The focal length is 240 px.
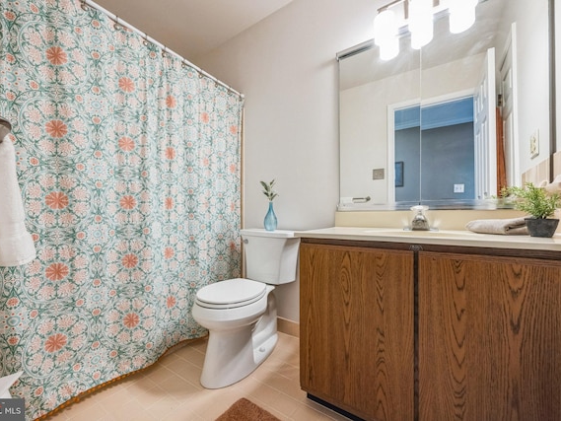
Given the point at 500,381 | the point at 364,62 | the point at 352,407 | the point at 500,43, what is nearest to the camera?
the point at 500,381

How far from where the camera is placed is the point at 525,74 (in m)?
1.13

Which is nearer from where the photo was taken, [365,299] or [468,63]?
[365,299]

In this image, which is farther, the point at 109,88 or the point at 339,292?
the point at 109,88

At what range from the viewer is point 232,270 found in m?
2.02

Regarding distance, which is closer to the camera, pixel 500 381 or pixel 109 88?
pixel 500 381

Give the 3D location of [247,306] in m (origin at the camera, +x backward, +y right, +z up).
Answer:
(-1.29, -0.17, -0.51)

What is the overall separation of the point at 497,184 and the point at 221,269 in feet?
5.74

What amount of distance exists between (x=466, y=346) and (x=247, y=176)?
1.72m

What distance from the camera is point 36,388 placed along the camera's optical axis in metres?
0.99

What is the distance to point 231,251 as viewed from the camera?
2.01m

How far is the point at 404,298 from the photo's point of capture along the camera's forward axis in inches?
35.5

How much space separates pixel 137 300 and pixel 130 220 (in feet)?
1.47

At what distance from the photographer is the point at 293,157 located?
184 centimetres

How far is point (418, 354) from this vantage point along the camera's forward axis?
2.88ft

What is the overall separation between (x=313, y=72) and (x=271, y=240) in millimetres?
1208

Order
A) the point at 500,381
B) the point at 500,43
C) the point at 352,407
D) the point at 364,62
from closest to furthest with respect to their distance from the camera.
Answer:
the point at 500,381 → the point at 352,407 → the point at 500,43 → the point at 364,62

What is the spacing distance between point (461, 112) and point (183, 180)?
5.37 feet

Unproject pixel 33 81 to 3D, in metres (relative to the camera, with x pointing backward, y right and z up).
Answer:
(-0.99, -1.04, 0.54)

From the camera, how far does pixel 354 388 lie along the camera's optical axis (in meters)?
1.00

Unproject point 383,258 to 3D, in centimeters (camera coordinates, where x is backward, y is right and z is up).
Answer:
(-95, 39, -18)

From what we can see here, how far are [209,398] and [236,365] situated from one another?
19 centimetres

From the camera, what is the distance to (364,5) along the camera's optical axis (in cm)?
151
